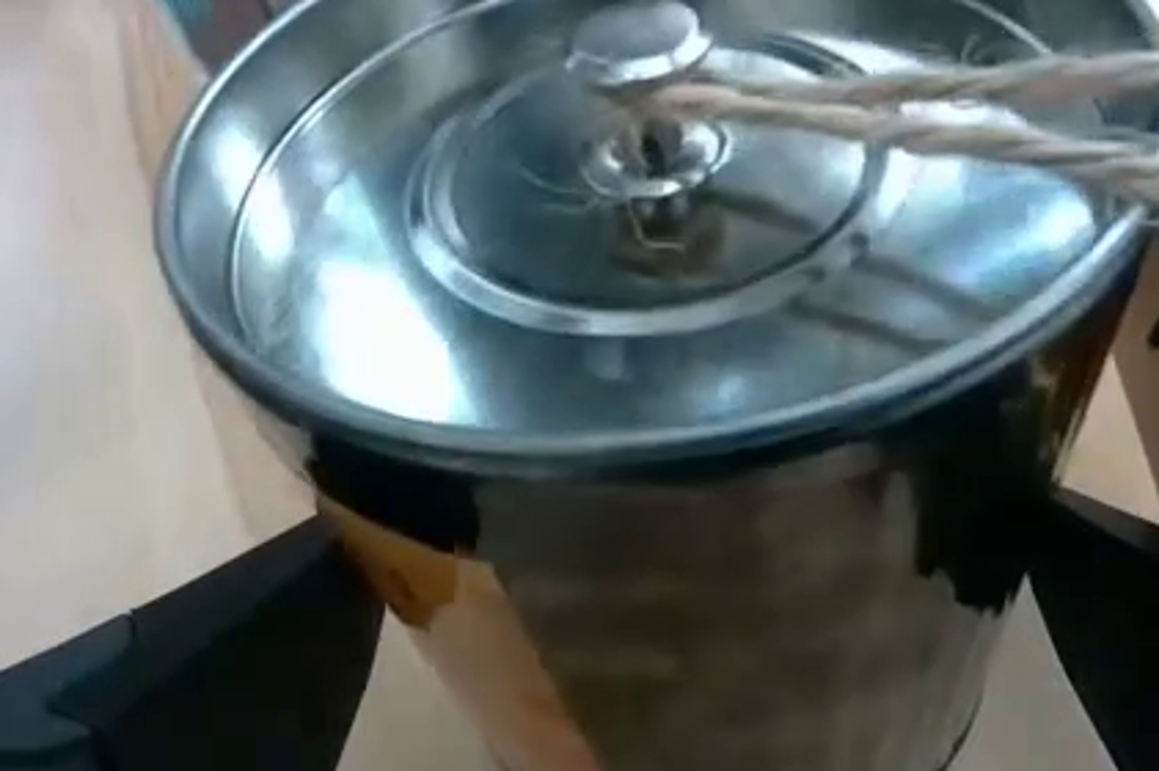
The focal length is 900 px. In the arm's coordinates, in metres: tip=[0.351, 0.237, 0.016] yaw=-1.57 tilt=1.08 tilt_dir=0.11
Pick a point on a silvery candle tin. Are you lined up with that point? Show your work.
Silvery candle tin: pixel (653, 392)
Spot straight below the gripper: (733, 543)
Gap right in the picture ≈ -0.001 m
Gap up in the picture ≈ -0.011 m (as if seen from straight overhead; perspective puts the point's pixel above the landing spot)
Picture right, in the arm's axes = (cos(yaw), sin(yaw)) = (cos(-1.57), sin(-1.57)) = (0.001, -1.000)
Picture up, in the arm's axes = (-sin(yaw), cos(yaw)) = (1.000, 0.001)
Move = gap right × picture right + gap up × picture up = -0.001 × (0.001, -1.000) + (-0.011) × (1.000, 0.001) = (-0.011, 0.001) m
Target = tip + move = (0.351, 0.237) + (-0.011, 0.001) = (0.340, 0.238) m
Length of the move = √((-0.011)² + 0.001²) = 0.011 m
Lined up (within 0.02 m)? 0.011 < 0.02, so yes
